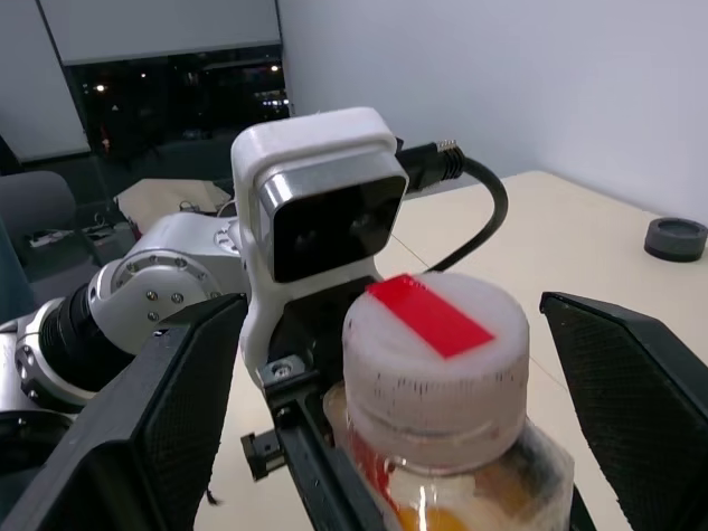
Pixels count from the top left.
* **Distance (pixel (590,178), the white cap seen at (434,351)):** 0.789 meters
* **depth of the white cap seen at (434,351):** 0.084 meters
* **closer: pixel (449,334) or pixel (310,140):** pixel (449,334)
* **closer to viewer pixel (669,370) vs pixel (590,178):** pixel (669,370)
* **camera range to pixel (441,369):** 0.081 meters
